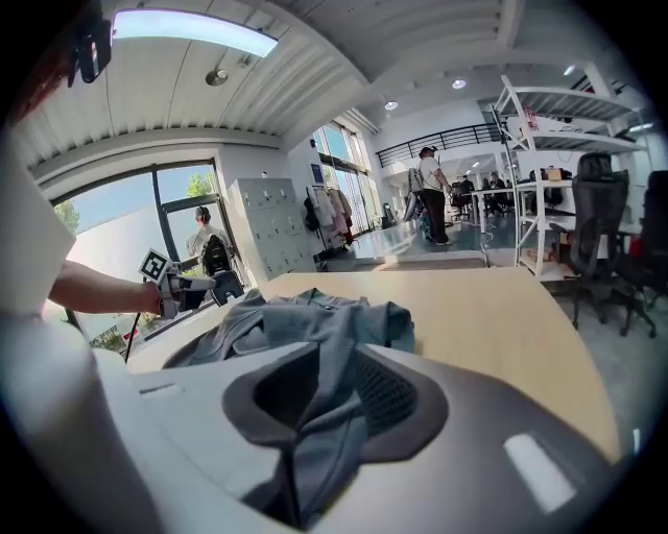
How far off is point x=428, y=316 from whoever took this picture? 259 millimeters
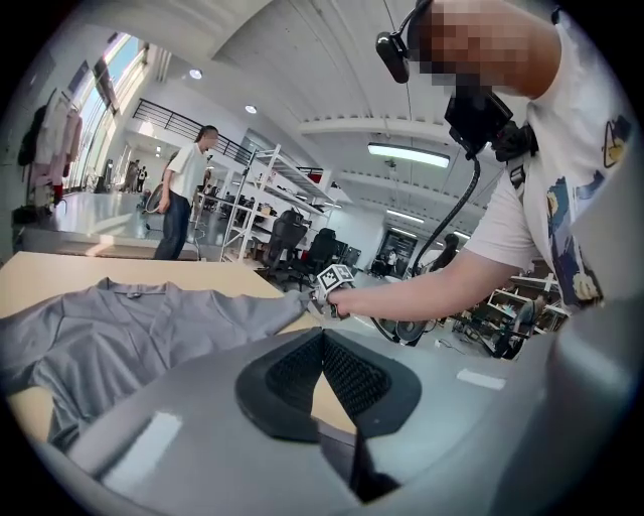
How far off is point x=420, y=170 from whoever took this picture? 2468 millimeters
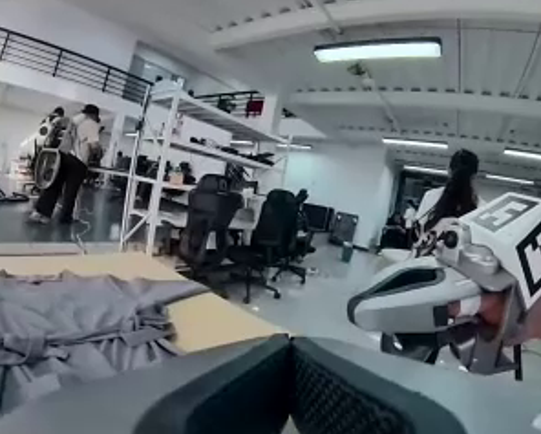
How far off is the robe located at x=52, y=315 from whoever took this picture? 526 millimeters
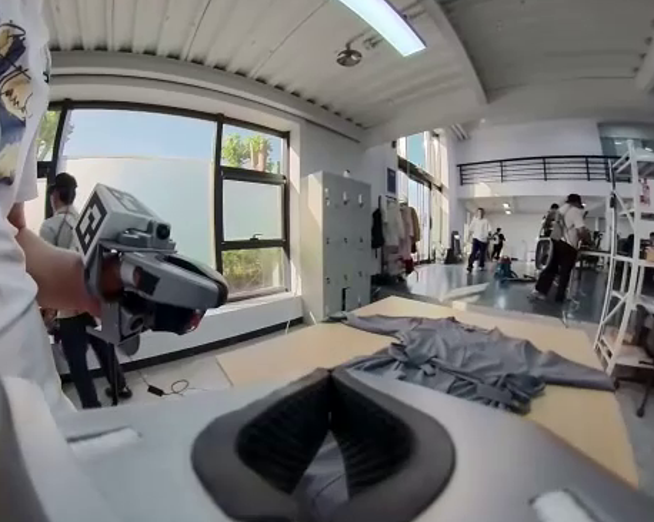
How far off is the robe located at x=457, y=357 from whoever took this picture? 551 millimeters
